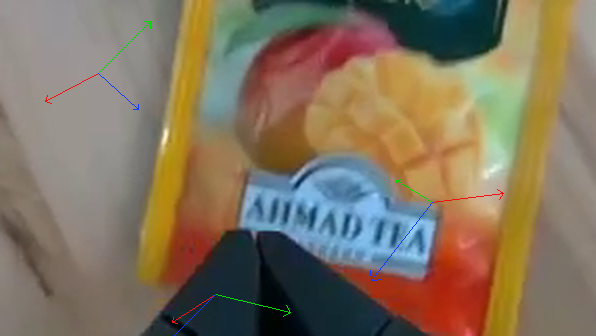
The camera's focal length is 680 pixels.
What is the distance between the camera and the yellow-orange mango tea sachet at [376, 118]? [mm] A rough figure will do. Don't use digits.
one hundred eighteen millimetres
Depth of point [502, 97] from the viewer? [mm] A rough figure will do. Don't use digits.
one hundred nineteen millimetres
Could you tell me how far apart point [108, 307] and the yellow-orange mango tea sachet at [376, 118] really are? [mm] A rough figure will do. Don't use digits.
fifty-eight millimetres
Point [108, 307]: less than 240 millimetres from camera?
yes
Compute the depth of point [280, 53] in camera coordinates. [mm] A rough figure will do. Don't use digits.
one hundred nineteen millimetres
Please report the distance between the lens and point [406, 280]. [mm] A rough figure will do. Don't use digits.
one hundred eighteen millimetres
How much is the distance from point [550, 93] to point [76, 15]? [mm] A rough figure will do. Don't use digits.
eighty-four millimetres
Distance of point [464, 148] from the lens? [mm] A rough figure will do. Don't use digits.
one hundred nineteen millimetres
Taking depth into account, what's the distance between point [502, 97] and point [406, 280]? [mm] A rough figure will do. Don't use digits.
thirty-five millimetres
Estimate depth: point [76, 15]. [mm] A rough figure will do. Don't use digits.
one hundred twenty-one millimetres
